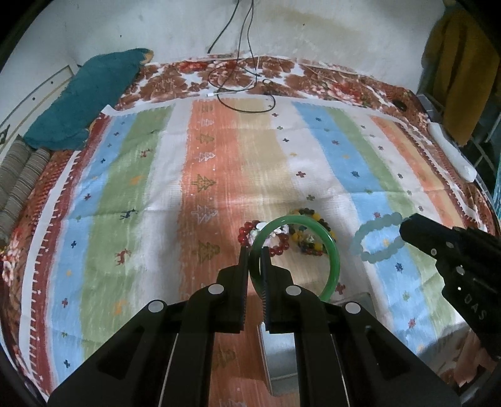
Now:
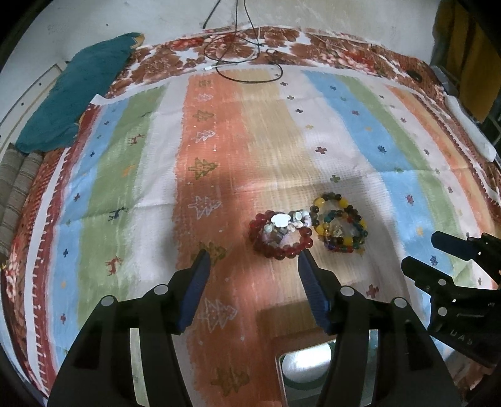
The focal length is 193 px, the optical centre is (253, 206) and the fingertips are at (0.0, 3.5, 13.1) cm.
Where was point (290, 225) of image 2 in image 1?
[271, 231]
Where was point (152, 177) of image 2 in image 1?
[159, 187]
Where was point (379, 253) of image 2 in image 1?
[346, 258]
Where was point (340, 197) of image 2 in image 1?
[314, 212]
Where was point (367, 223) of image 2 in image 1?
[335, 234]
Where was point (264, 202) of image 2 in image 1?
[251, 214]
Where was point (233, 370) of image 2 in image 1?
[221, 347]
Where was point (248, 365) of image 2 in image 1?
[234, 344]
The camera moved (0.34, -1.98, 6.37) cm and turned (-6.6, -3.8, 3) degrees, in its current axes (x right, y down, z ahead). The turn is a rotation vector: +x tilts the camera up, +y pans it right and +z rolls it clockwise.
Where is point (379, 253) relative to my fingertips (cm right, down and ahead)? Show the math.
Match in image 1: (346, 258)
Lens distortion: too large to triangulate
Depth ≈ 21.5 cm
Right of the camera ≈ 17.0 cm
Down from the camera ≈ 6.3 cm
From the fingertips = (right, down, depth) - fingertips = (17.0, 6.3, 21.5) - (0.0, 3.5, 13.1) = (17.0, 2.8, 8.4) cm
Between the fingers? no
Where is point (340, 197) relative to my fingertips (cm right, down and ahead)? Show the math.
Match in image 1: (314, 212)
Lens distortion: too large to triangulate
Depth ≈ 25.1 cm
Right of the camera ≈ 12.2 cm
Down from the camera ≈ -1.2 cm
From the fingertips = (right, down, depth) - fingertips = (12.2, -1.2, 25.1) - (0.0, 3.5, 13.1) = (12.2, -4.7, 12.0) cm
Between the fingers? no
